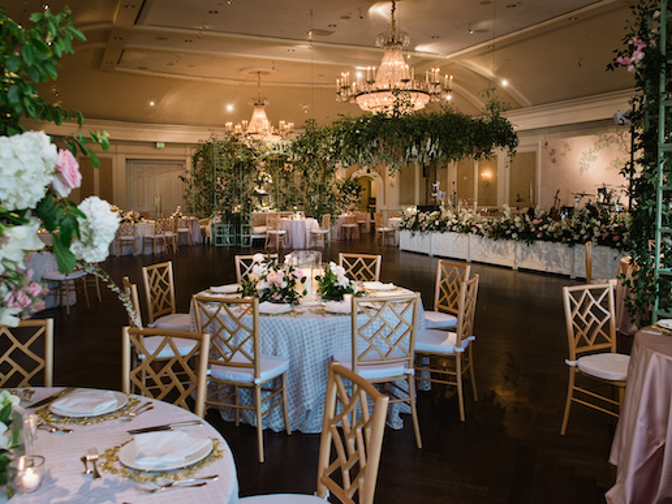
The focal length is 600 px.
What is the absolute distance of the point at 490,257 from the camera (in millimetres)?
11398

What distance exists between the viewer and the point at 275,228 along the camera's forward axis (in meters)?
15.4

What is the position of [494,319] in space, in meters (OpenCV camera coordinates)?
(1.78, 0.76, 6.72)

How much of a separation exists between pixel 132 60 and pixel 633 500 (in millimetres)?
14144

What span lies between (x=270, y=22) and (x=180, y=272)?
468cm

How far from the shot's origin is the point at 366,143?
8.00 metres

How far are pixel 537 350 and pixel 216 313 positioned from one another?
3214mm

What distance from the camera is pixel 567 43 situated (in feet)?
38.2

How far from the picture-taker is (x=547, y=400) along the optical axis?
13.8 ft

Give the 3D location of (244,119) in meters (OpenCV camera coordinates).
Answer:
(-2.98, -4.31, 19.46)

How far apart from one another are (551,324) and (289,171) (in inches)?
430

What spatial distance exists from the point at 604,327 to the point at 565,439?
3.01 metres

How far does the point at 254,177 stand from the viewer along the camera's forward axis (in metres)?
15.7

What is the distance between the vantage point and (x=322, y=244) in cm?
1602

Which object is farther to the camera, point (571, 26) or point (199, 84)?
point (199, 84)

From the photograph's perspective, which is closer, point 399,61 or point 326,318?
point 326,318

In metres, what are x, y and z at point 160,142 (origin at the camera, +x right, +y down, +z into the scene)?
(-5.63, -3.52, 19.31)

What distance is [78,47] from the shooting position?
39.6 ft

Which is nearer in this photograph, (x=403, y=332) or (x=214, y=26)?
(x=403, y=332)

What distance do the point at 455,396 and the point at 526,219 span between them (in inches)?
270

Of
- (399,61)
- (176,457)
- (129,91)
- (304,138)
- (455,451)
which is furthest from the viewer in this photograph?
(129,91)

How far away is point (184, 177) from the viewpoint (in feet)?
60.0

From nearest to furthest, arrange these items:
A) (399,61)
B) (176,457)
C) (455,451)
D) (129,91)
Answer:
(176,457) < (455,451) < (399,61) < (129,91)
